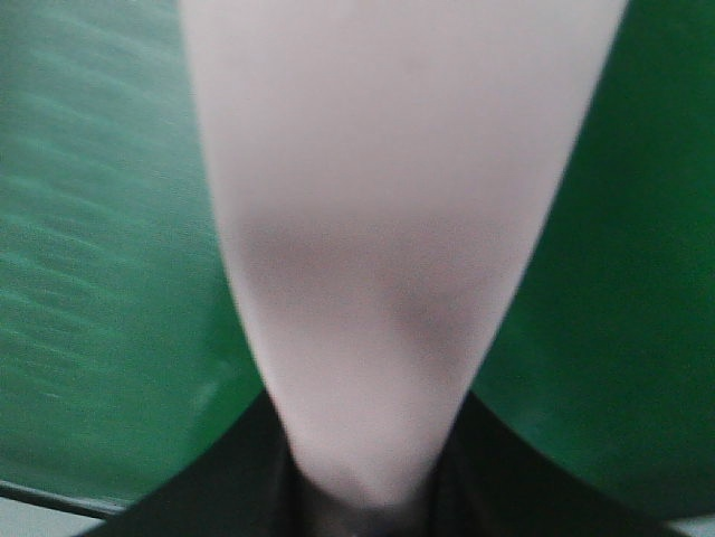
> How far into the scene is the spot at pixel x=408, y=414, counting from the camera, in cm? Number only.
8.7
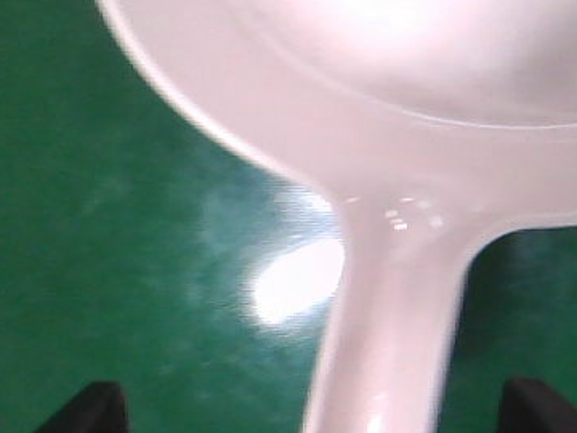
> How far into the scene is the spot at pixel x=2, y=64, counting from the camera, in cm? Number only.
29.1
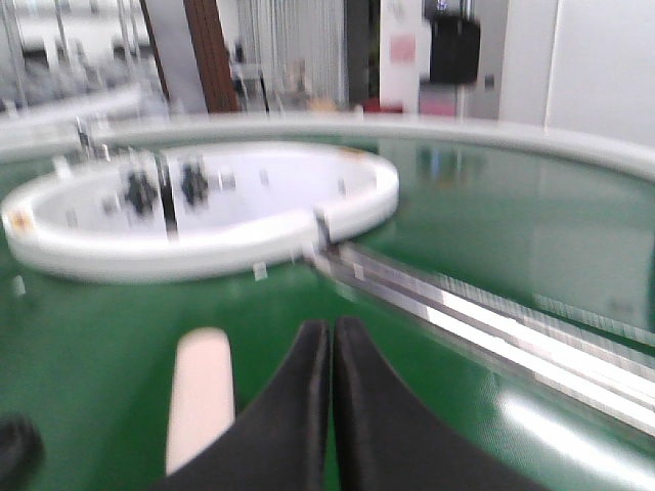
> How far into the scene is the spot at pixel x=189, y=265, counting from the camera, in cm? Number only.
60.1
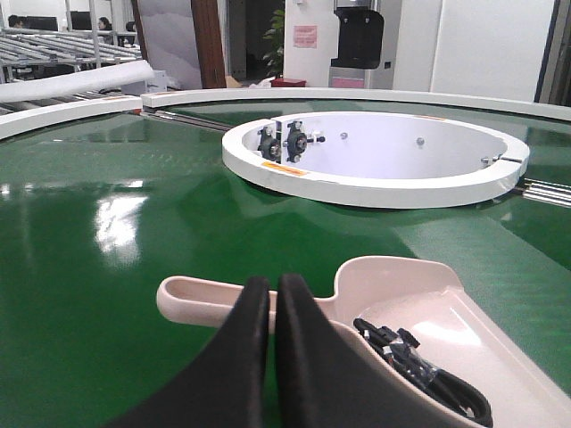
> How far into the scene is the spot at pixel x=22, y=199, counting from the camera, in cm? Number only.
66.5
